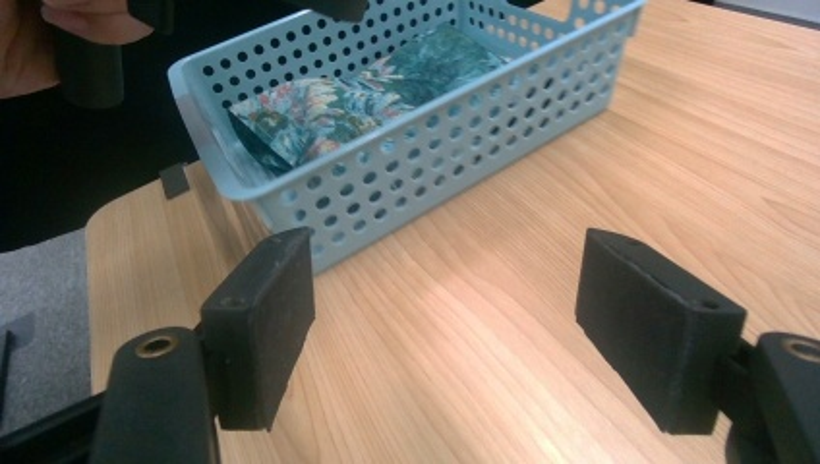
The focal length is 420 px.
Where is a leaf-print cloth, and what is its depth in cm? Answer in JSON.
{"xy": [308, 115], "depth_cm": 31.5}
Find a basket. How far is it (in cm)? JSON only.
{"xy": [351, 196], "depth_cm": 23.9}
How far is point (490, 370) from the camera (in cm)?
21.0
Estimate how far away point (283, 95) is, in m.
0.338
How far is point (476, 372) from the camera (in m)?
0.211
